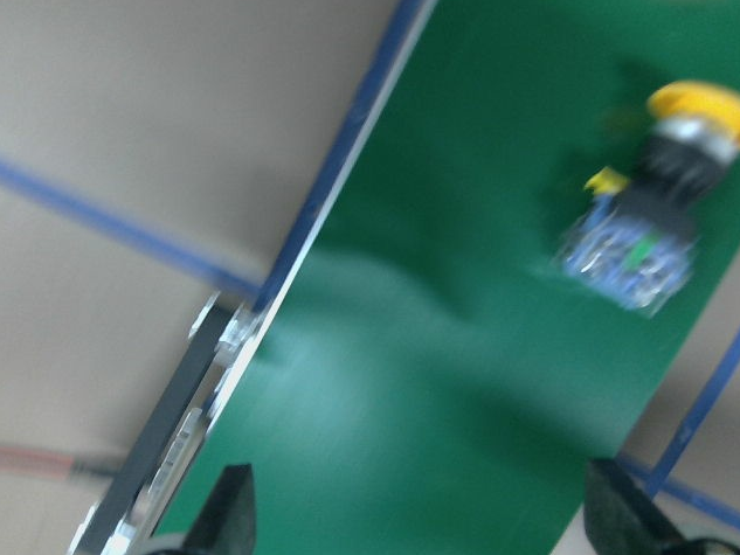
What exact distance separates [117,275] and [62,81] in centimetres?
9.7

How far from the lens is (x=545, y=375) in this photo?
0.708ft

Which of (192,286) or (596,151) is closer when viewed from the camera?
(596,151)

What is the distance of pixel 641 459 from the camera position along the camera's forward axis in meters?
0.306

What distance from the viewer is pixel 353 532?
8.77 inches

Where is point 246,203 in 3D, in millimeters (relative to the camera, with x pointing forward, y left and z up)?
(275, 63, 37)

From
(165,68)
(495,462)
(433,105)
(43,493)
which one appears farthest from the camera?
(43,493)

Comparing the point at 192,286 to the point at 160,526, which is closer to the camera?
the point at 160,526

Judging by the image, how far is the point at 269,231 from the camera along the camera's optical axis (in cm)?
27.7

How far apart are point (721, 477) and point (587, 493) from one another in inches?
9.02

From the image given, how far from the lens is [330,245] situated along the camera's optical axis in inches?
8.08

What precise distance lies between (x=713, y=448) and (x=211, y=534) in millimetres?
304

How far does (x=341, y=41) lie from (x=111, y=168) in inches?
5.11

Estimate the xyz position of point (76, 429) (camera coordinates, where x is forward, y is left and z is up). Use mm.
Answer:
(287, 155, -80)

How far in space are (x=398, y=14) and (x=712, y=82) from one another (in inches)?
5.60

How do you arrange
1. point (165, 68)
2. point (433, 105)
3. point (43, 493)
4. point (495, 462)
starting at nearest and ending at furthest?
point (433, 105) < point (495, 462) < point (165, 68) < point (43, 493)

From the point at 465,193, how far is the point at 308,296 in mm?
71

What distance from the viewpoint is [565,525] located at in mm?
225

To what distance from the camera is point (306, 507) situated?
8.68 inches

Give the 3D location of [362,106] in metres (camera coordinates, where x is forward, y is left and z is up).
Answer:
(0.271, 0.004, 0.085)

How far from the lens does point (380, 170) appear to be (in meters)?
0.201

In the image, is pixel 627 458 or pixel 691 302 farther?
pixel 627 458

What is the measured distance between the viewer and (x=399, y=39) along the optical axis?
267mm
